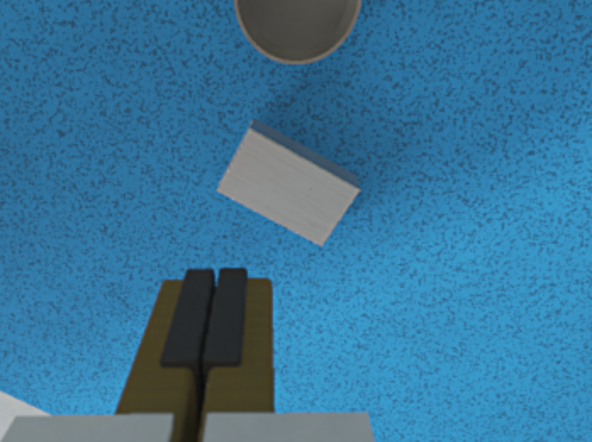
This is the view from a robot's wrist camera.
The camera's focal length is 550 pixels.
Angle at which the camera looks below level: 67°
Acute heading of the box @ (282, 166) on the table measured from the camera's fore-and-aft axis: 61°
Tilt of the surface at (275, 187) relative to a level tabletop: 0°
